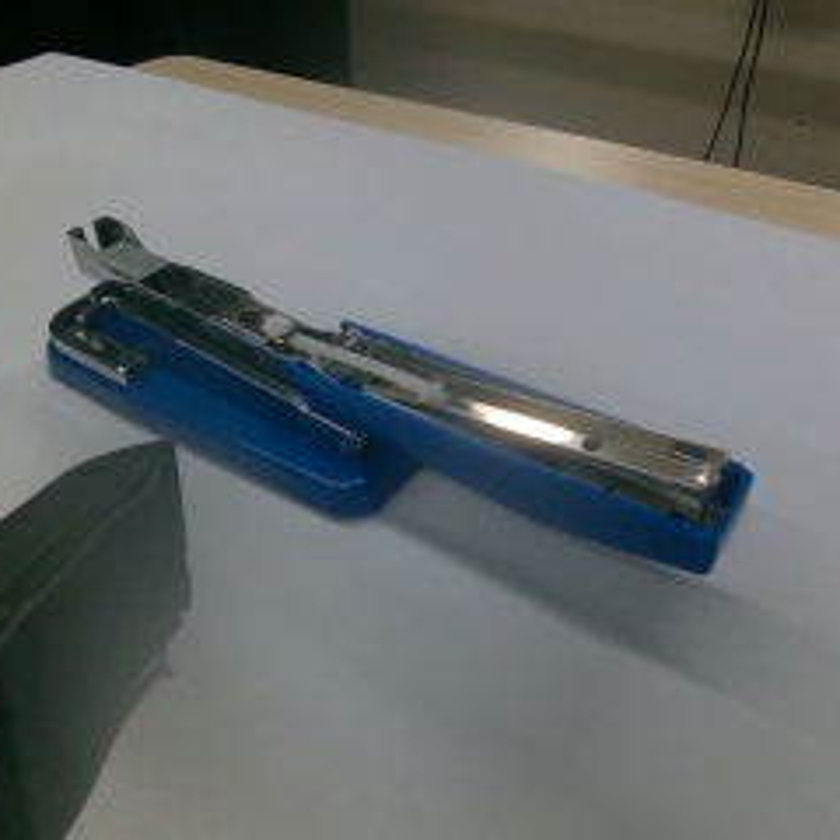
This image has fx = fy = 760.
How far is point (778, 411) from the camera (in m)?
0.23
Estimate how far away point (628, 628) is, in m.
0.17
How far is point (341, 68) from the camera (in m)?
1.27
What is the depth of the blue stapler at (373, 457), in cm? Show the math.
Real size ≈ 4.5 cm
Edges: (351, 516), (414, 349)
Apparent size = √((414 - 351)² + (516 - 349)²) = 178 px
Depth = focal length × real size / apparent size = 760 × 4.5 / 178 = 19.2 cm
